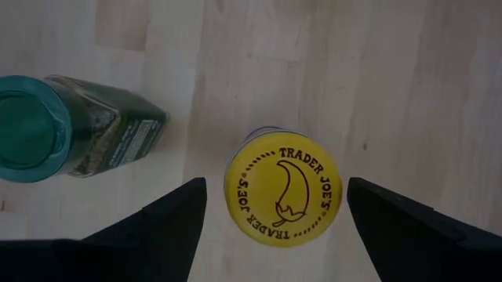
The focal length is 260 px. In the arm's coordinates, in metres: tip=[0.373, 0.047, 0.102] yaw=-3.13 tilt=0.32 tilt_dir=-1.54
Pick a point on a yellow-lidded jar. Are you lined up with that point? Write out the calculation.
Yellow-lidded jar: pixel (284, 188)
Spot straight below the gripper: (277, 183)
Error right in the picture ≈ 0.001 m
Error up in the picture ≈ 0.000 m
Picture right, in the arm's axes = (cos(yaw), sin(yaw)) = (cos(-3.13), sin(-3.13)) = (-1.000, -0.012)
Picture up, in the arm's axes = (-sin(yaw), cos(yaw)) = (0.012, -1.000)
Move = error right · picture right + error up · picture up = 0.001 · (-1.000, -0.012) + 0.000 · (0.012, -1.000) = (-0.001, 0.000) m
New position = tip + move = (0.373, 0.047) + (-0.001, 0.000) = (0.372, 0.047) m
Distance to move = √((-0.001)² + 0.000²) = 0.001 m
Lined up (within 0.02 m)? 0.001 < 0.02, so yes
